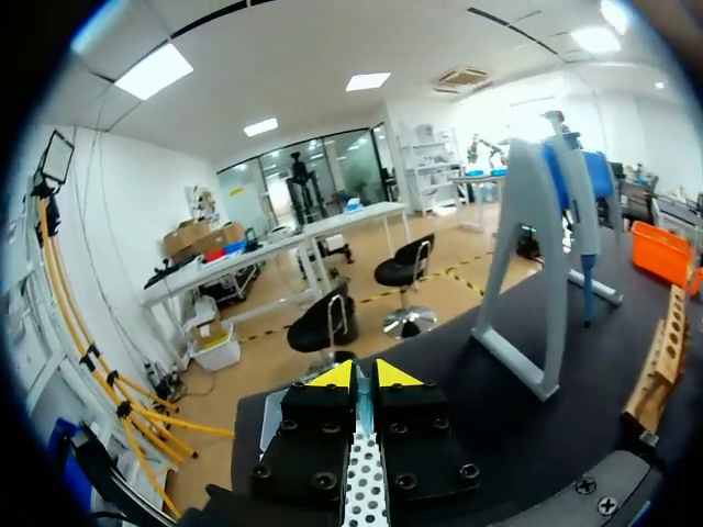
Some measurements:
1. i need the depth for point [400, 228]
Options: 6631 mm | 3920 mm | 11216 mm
3920 mm
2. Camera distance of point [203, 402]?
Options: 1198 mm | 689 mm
1198 mm
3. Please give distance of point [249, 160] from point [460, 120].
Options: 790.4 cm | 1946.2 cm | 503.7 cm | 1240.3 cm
503.7 cm
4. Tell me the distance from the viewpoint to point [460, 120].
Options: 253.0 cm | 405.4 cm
405.4 cm
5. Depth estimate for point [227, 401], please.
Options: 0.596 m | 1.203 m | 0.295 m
1.203 m
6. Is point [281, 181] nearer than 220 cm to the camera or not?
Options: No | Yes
No
